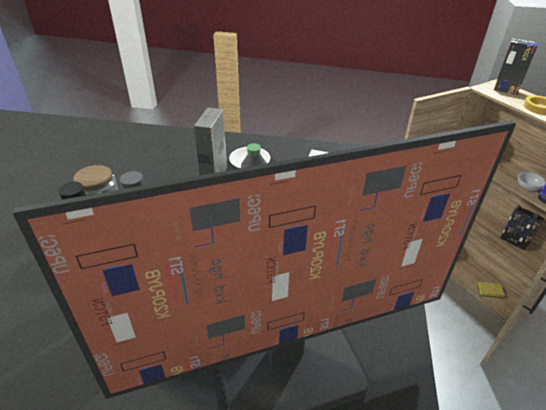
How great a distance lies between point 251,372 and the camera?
66.2 cm

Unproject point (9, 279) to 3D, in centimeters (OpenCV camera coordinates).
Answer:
(-51.2, 14.5, 81.1)

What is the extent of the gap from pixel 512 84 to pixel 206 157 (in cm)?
121.9

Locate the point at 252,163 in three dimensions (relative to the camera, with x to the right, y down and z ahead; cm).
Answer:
(-4.6, -9.1, 91.4)

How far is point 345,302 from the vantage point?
609mm

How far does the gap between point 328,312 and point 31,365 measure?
1.603 feet

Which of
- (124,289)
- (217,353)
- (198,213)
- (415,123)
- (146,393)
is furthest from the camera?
(415,123)

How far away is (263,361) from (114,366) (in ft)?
0.800

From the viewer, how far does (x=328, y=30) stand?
3.810 meters

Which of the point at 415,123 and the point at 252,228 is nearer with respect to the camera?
the point at 252,228

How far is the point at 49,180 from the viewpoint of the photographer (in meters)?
1.060

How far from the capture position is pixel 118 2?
278.7 centimetres

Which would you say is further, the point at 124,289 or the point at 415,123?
the point at 415,123

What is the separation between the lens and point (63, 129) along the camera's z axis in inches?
49.58

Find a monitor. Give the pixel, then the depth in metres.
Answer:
[263, 265], 0.498 metres

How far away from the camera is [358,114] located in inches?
128.15

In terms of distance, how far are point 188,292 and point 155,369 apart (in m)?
0.150

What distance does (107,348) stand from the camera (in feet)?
1.634
